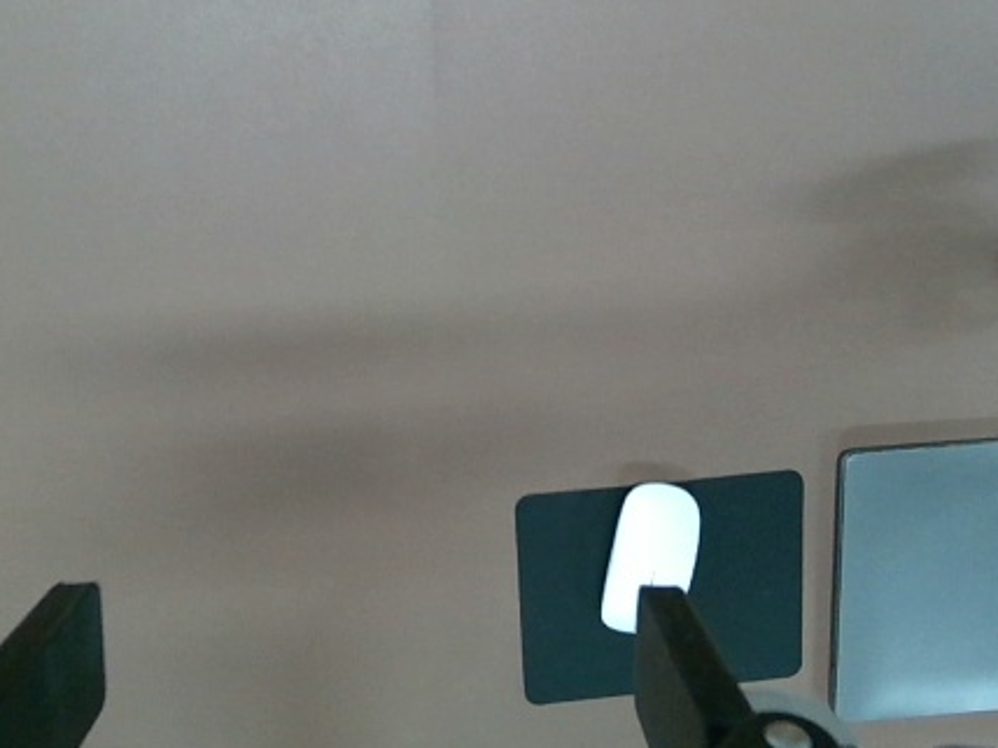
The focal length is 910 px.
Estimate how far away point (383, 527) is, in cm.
62.8
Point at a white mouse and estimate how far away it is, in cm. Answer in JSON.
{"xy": [656, 546], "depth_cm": 63.2}
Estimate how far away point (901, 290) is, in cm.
62.6
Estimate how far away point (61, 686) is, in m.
0.134
